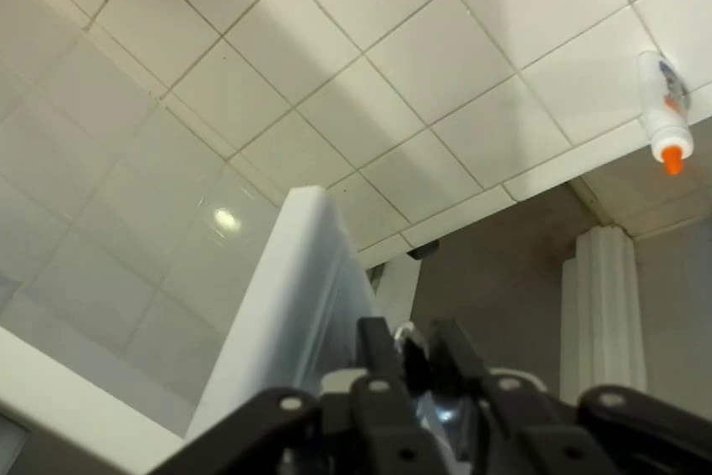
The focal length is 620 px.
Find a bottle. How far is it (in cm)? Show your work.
Location: (664, 98)
Edge pixels: (642, 115), (687, 110)
Size in the image = √((687 − 642)² + (115 − 110)²) = 45 px
Real size ≈ 3.7 cm
Distance from the camera = focal length × real size ÷ size in the image = 620 × 3.7 ÷ 45 = 51.0 cm
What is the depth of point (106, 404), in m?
0.31
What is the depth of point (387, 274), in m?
0.97
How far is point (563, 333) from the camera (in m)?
1.92
